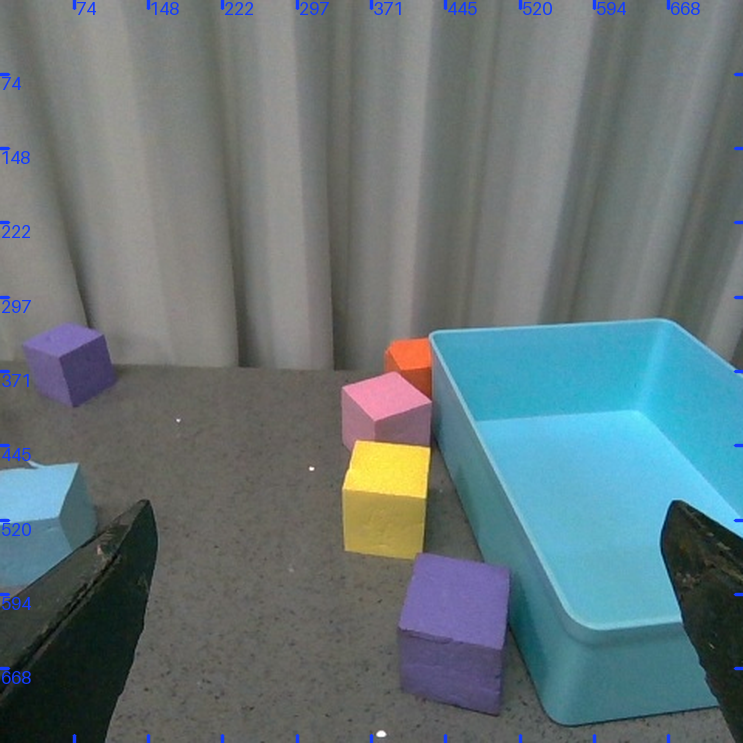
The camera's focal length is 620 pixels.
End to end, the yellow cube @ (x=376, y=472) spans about 82 millimeters.
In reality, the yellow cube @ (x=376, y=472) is 58 millimeters wide.
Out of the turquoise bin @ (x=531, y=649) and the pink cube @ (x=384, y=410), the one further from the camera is the pink cube.
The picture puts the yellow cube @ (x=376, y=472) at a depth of 435 millimeters.
